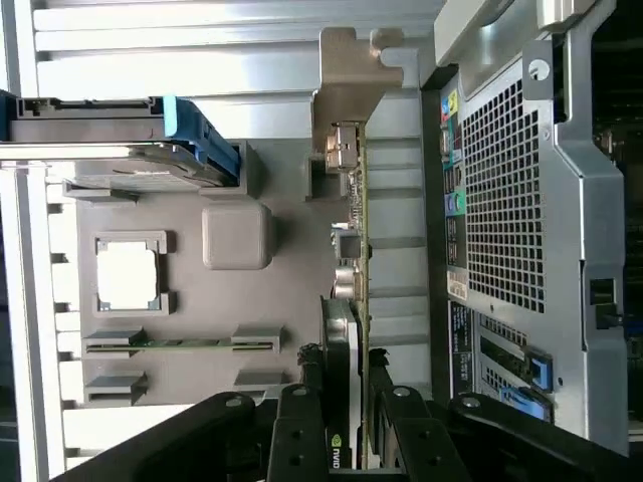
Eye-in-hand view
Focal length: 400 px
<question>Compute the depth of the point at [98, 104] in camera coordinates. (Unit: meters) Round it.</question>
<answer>roughly 0.16 metres</answer>
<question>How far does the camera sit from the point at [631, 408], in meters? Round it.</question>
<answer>roughly 0.31 metres</answer>
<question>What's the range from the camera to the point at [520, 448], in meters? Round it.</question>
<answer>roughly 0.09 metres</answer>
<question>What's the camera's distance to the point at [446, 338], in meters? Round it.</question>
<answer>roughly 0.31 metres</answer>
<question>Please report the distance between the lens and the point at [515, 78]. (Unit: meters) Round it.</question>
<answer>roughly 0.19 metres</answer>
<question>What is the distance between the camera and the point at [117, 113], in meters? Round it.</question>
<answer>roughly 0.16 metres</answer>
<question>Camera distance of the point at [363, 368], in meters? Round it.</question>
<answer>roughly 0.13 metres</answer>
